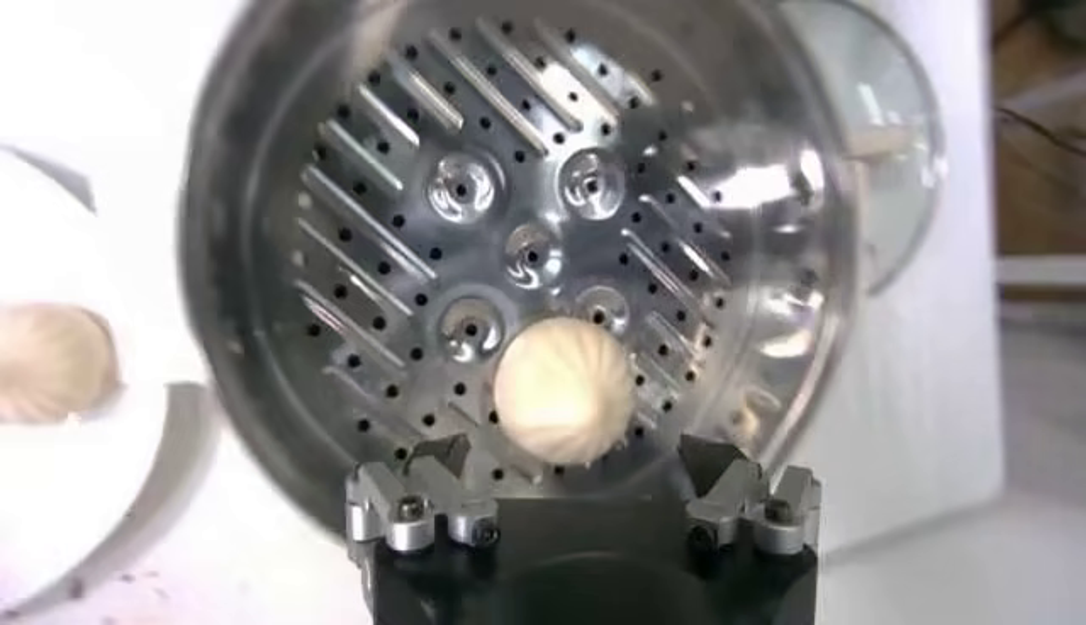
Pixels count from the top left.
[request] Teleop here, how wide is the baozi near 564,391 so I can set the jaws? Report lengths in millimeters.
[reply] 72 millimeters.
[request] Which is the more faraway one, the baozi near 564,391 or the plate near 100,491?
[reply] The plate.
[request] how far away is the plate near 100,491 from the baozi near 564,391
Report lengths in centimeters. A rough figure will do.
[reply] 32 centimeters.
